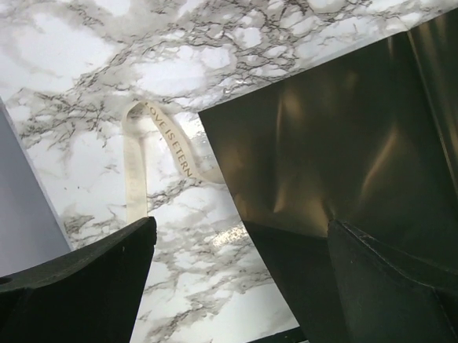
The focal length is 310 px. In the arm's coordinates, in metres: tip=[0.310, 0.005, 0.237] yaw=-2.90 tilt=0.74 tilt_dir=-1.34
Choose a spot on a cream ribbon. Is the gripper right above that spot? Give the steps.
Cream ribbon: pixel (178, 146)
Spot straight below the gripper: (246, 179)
Gap right in the image: about -0.078 m
Gap up in the image: about 0.037 m
Image right, in the arm's axes = (cos(yaw), sin(yaw)) = (cos(-2.90), sin(-2.90)) = (-0.971, -0.239)
Image up, in the arm's axes = (-sin(yaw), cos(yaw)) = (0.239, -0.971)
Move = gap right * image right + gap up * image up = -0.078 * (-0.971, -0.239) + 0.037 * (0.239, -0.971) = (0.085, -0.017) m
New position = tip + move = (0.310, 0.005) + (0.085, -0.017) = (0.395, -0.012) m
Distance to move = sqrt(0.085^2 + (-0.017)^2) = 0.087 m
Lined up (within 0.02 m)? 0.087 >= 0.02, so no
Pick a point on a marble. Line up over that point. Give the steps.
Marble: pixel (82, 54)
Spot straight below the gripper: (246, 179)
Gap right in the image: about -0.184 m
Gap up in the image: about 0.141 m
Image right, in the arm's axes = (cos(yaw), sin(yaw)) = (cos(-2.90), sin(-2.90)) = (-0.971, -0.239)
Image up, in the arm's axes = (-sin(yaw), cos(yaw)) = (0.239, -0.971)
Move = gap right * image right + gap up * image up = -0.184 * (-0.971, -0.239) + 0.141 * (0.239, -0.971) = (0.212, -0.093) m
New position = tip + move = (0.310, 0.005) + (0.212, -0.093) = (0.522, -0.088) m
Distance to move = sqrt(0.212^2 + (-0.093)^2) = 0.232 m
Lined up before the move (within 0.02 m)? 0.232 >= 0.02, so no
